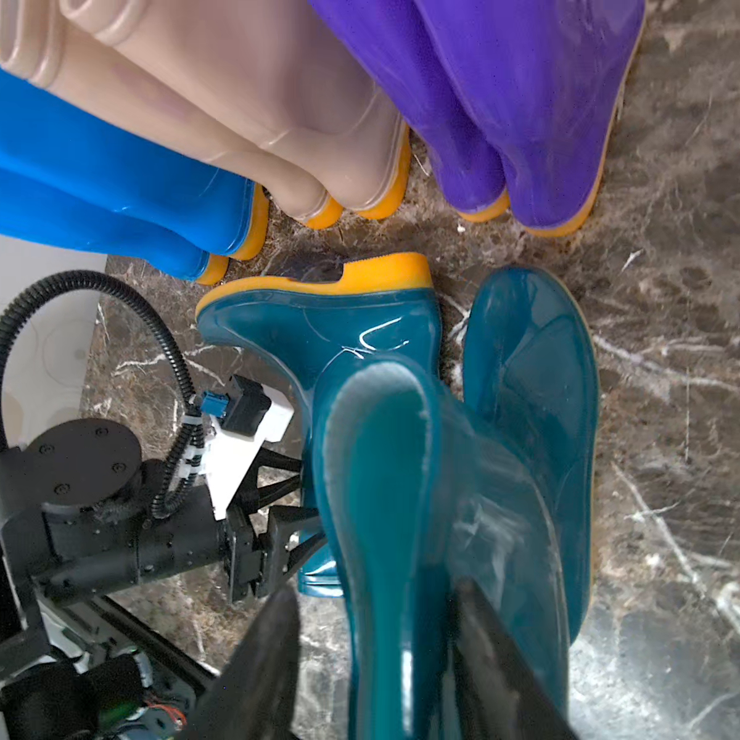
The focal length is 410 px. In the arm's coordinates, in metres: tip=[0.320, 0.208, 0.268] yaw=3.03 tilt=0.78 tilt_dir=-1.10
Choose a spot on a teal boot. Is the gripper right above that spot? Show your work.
Teal boot: at (316, 327)
Where the gripper would land: (376, 603)
Error right in the image ≈ -0.163 m
Error up in the image ≈ 0.124 m
Image right, in the arm's axes = (cos(yaw), sin(yaw)) = (cos(3.03), sin(3.03)) = (-0.994, 0.111)
Image up, in the arm's axes = (-sin(yaw), cos(yaw)) = (-0.111, -0.994)
Move = error right × image right + error up × image up = -0.163 × (-0.994, 0.111) + 0.124 × (-0.111, -0.994) = (0.148, -0.141) m
Goal = tip + move = (0.320, 0.208) + (0.148, -0.141) = (0.468, 0.067) m
Distance to move = √(0.148² + (-0.141)²) = 0.204 m
Lined up (within 0.02 m)? 0.204 ≥ 0.02, so no
